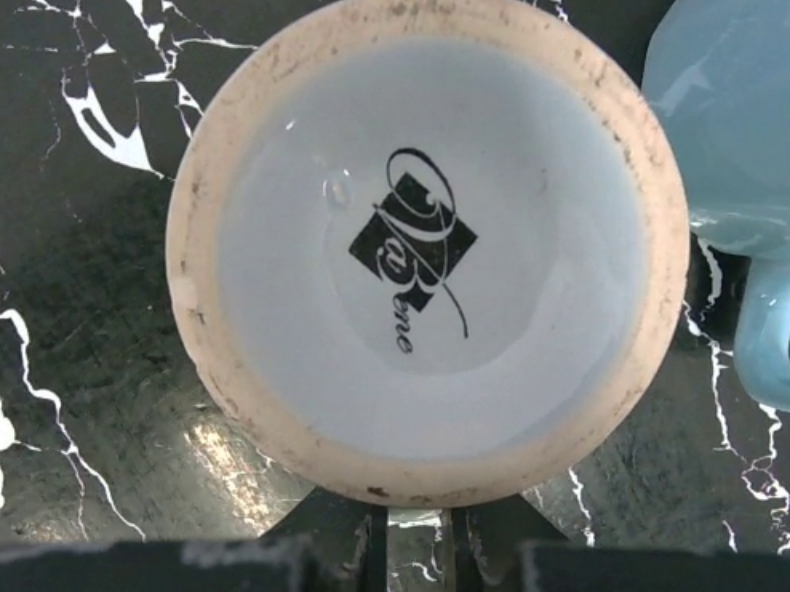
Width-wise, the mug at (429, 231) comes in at 70 mm.
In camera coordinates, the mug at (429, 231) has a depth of 93 mm.
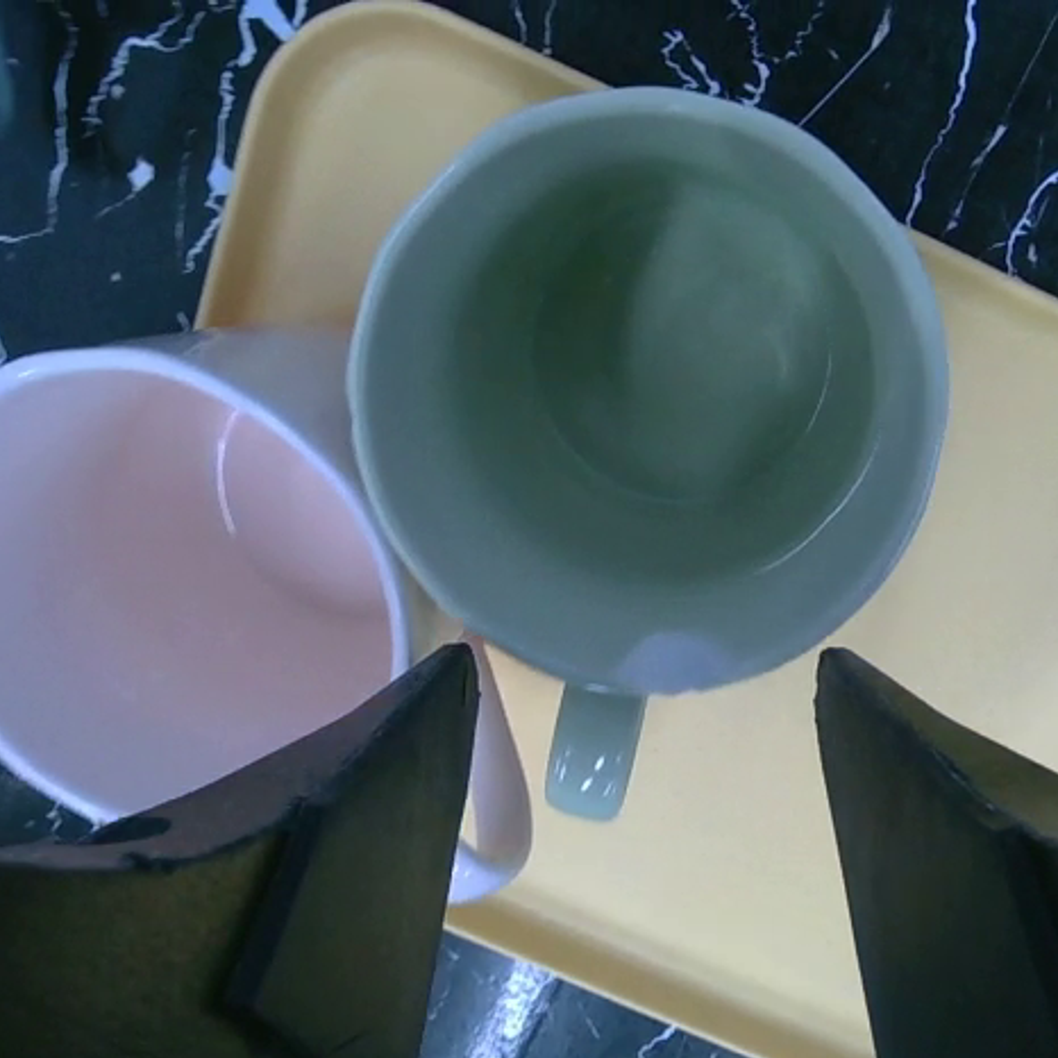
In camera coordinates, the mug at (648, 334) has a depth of 204 mm.
